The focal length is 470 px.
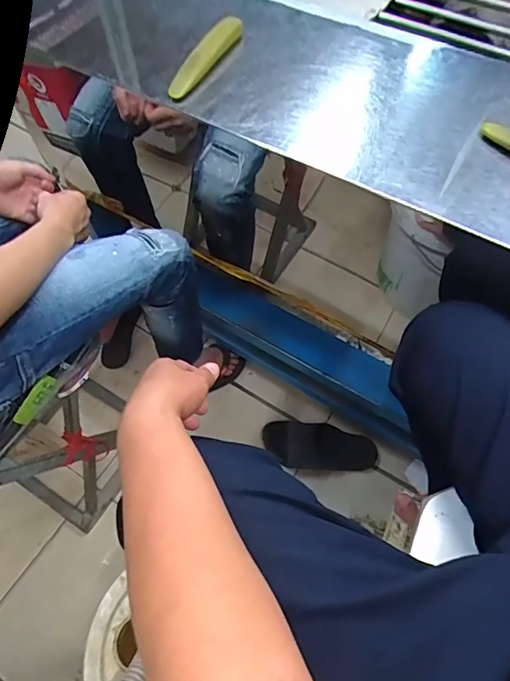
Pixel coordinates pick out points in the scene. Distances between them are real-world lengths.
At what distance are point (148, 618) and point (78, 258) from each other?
0.494 m

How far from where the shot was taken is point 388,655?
323 mm

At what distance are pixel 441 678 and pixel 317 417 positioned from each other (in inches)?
35.59

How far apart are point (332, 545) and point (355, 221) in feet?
4.769

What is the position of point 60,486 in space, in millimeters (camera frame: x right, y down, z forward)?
(-472, 353, 1124)

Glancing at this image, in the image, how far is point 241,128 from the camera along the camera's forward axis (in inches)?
23.07

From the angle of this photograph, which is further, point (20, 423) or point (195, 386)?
point (20, 423)

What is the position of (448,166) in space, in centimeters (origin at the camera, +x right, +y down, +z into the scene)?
(22.3, -19.9, 53.9)

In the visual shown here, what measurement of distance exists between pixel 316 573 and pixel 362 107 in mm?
534

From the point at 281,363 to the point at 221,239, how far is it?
0.386 metres

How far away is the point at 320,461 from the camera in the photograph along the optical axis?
111.3cm

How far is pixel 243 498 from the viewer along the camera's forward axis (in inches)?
14.16

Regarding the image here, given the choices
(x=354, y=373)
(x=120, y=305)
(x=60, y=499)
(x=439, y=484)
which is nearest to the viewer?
(x=439, y=484)

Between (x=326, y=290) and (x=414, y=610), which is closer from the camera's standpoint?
(x=414, y=610)

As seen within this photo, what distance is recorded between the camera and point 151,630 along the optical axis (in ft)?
0.777

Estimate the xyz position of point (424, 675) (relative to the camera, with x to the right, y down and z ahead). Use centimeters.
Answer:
(12.0, 23.6, 32.1)

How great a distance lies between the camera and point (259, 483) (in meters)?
0.384

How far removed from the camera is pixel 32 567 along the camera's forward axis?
101.7 cm

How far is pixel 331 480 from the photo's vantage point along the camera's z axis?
1.105m

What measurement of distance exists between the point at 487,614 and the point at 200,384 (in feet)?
0.984

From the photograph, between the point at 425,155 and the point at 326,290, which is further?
the point at 326,290

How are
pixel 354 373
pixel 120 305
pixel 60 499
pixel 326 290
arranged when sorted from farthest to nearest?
pixel 326 290 → pixel 60 499 → pixel 354 373 → pixel 120 305

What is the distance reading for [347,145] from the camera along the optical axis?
551 mm
